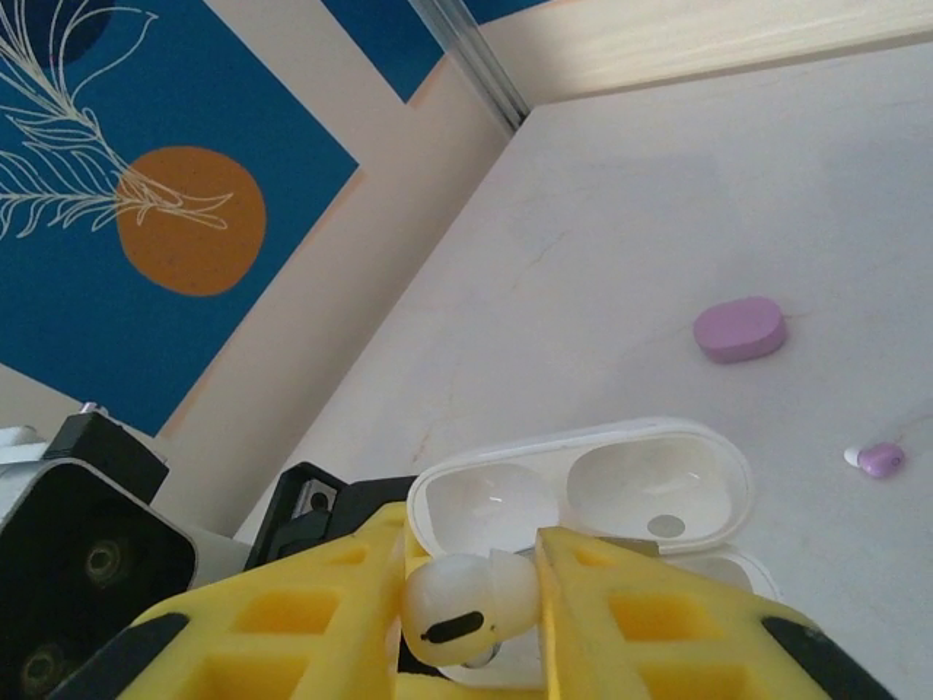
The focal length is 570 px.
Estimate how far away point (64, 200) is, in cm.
55.3
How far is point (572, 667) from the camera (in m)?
0.066
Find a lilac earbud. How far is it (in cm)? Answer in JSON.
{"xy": [879, 461], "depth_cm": 31.8}
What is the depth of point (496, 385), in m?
0.551
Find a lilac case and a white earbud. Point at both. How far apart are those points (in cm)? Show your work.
Lilac case: pixel (739, 328), depth ≈ 40.2 cm
White earbud: pixel (459, 610), depth ≈ 7.4 cm
Offset across the image ≈ 20.1 cm
Depth offset = 40.2 - 7.4 = 32.8 cm
Distance = sqrt(offset across the image^2 + depth offset^2) = sqrt(20.1^2 + 32.8^2) = 38.5 cm
